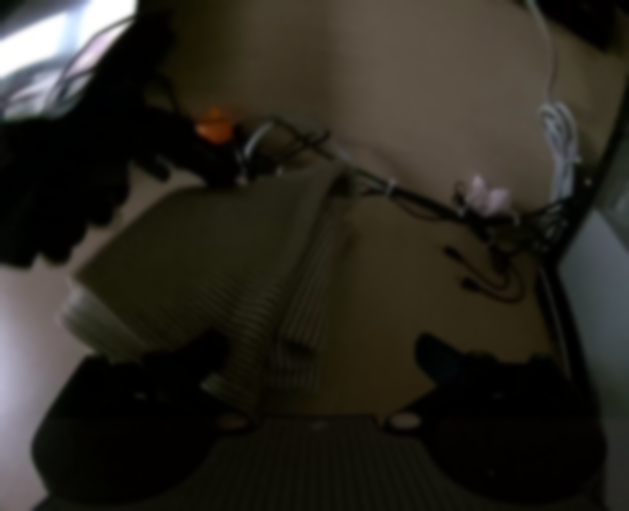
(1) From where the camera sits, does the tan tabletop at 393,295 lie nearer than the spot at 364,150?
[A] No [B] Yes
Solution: B
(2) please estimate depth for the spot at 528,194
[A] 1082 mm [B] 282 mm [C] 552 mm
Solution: B
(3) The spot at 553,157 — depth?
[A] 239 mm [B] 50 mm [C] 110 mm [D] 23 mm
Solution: A
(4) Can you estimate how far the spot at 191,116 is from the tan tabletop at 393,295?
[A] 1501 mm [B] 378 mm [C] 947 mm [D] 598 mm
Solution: B
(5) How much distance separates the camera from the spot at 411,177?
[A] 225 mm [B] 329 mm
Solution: B
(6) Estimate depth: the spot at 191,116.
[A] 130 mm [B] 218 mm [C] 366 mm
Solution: C
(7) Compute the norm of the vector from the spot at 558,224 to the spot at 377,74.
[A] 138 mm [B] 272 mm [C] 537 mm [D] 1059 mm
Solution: B
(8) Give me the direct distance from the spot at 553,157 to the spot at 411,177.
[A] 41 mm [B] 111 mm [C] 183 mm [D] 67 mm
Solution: C
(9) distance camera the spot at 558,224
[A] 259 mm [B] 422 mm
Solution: A
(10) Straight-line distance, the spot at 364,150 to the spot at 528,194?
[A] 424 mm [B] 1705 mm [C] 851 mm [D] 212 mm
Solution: D
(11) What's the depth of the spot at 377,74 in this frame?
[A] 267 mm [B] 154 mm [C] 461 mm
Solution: A
